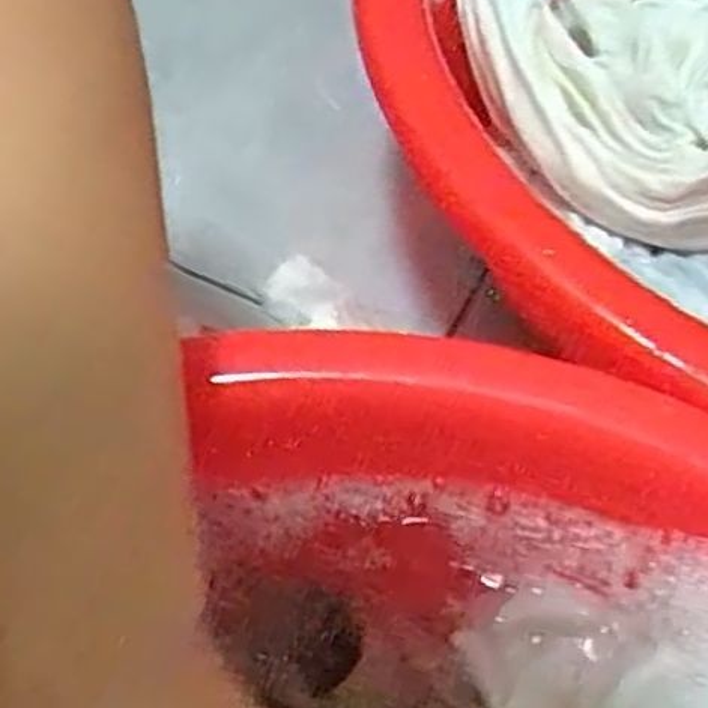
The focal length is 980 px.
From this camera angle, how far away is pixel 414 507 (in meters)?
0.324

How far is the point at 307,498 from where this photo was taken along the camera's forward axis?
32.8 centimetres

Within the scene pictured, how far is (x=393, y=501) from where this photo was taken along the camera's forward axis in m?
0.325

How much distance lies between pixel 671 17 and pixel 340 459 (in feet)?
0.904

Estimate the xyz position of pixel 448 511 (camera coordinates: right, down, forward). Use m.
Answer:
(0.031, 0.052, 0.322)

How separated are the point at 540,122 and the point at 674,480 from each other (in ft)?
0.703

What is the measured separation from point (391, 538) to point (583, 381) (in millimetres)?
81

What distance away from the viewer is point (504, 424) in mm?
311

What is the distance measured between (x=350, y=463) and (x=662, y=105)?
0.689 feet

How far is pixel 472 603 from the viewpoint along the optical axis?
313 millimetres

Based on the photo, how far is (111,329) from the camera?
0.271 meters

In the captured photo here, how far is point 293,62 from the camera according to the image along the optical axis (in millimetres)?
613

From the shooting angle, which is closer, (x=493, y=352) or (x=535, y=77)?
(x=493, y=352)

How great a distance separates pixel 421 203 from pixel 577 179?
0.096m

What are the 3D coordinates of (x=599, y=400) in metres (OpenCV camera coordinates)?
(0.077, 0.015, 0.303)

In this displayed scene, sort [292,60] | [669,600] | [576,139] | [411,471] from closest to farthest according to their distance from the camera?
[669,600]
[411,471]
[576,139]
[292,60]

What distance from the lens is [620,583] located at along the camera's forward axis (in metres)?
0.302

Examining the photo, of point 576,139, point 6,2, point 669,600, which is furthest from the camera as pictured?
point 576,139

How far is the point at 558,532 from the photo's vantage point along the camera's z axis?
312 millimetres

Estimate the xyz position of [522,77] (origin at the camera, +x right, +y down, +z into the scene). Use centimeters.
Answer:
(8.0, -13.1, 45.5)

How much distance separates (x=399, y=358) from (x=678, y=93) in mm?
186

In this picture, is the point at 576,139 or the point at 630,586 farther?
the point at 576,139

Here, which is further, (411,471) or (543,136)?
(543,136)
